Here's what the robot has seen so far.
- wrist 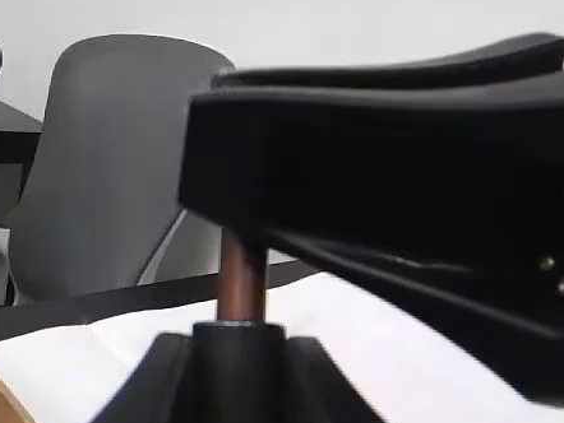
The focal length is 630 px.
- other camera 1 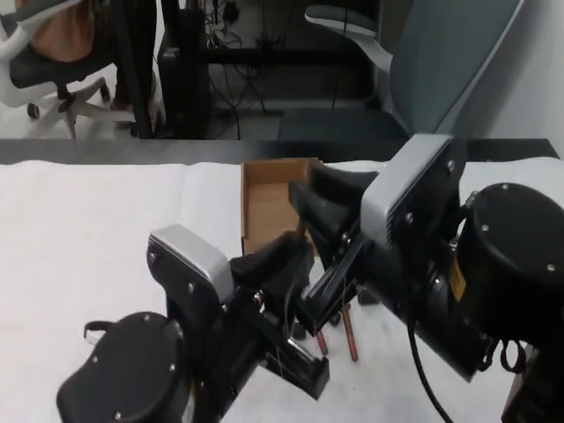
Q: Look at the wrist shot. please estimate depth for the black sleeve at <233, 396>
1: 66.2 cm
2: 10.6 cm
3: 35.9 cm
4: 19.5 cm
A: 2
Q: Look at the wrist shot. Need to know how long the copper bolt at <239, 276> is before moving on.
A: 1.4 cm
